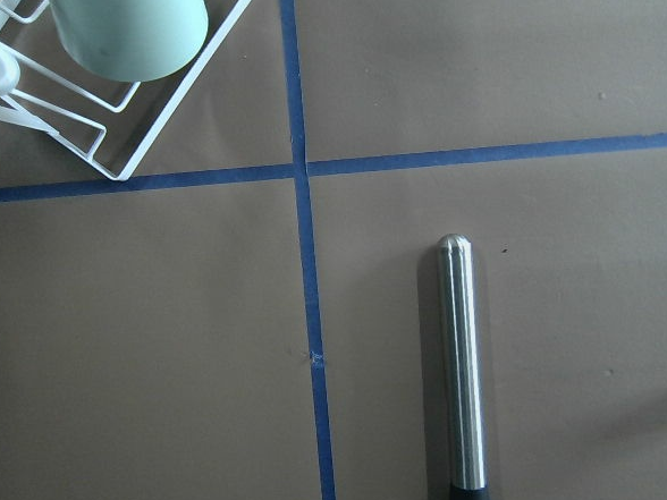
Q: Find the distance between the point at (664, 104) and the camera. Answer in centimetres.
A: The camera is 35.6 centimetres from the point at (664, 104).
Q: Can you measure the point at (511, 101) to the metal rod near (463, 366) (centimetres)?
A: That's roughly 18.1 centimetres.
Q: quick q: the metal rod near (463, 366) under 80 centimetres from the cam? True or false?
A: True.
